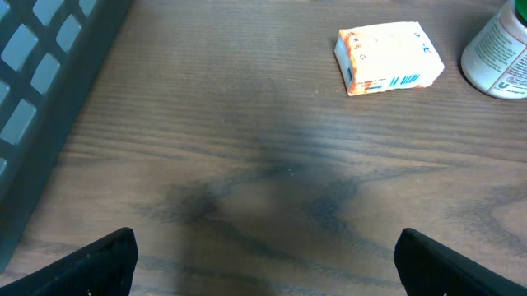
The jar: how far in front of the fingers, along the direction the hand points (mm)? 139 millimetres.
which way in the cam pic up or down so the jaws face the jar Up.
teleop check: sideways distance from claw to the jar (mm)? Right: 173 millimetres.
